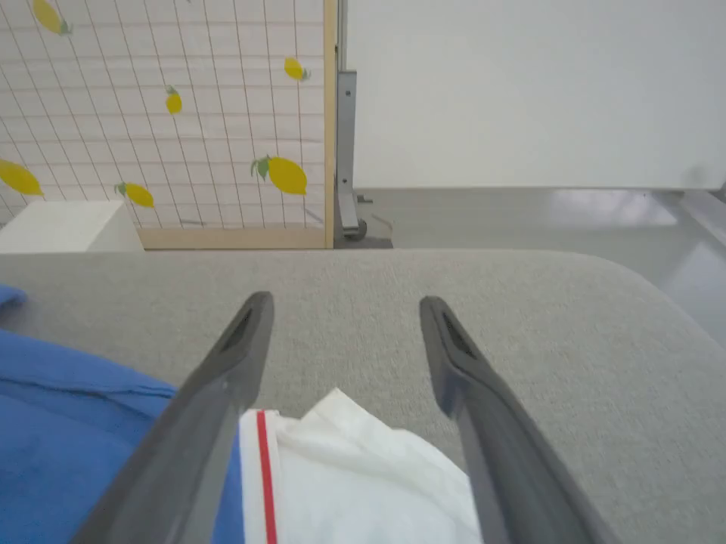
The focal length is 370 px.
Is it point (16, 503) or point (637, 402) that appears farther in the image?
point (637, 402)

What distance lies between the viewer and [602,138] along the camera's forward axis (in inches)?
39.02

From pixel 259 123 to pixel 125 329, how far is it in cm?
55.3

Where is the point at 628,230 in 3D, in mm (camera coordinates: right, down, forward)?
(722, -112, 1062)

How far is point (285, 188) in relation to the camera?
0.795 m

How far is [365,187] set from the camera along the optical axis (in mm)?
1018

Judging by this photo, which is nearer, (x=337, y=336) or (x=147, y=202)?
(x=337, y=336)

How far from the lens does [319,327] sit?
27.4cm

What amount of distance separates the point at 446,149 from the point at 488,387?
0.972 metres

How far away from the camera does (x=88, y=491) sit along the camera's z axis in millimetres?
154

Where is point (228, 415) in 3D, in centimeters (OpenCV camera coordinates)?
(-2.7, 2.9, 7.4)

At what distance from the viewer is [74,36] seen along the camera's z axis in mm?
576

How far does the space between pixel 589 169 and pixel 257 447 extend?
114.4 cm

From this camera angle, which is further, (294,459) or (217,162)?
(217,162)

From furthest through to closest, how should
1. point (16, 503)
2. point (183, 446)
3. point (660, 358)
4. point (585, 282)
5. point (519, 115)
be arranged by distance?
point (519, 115) → point (585, 282) → point (660, 358) → point (16, 503) → point (183, 446)

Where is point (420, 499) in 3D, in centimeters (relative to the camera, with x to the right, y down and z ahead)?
(2.9, 11.5, 19.0)

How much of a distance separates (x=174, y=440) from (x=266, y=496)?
0.140m

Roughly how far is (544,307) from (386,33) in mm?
711

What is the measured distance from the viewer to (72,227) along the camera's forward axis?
70.8 centimetres

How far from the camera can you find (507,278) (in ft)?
1.141

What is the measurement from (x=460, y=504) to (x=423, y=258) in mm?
216

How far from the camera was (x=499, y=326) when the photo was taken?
0.972 feet

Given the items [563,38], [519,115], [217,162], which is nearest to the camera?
[217,162]
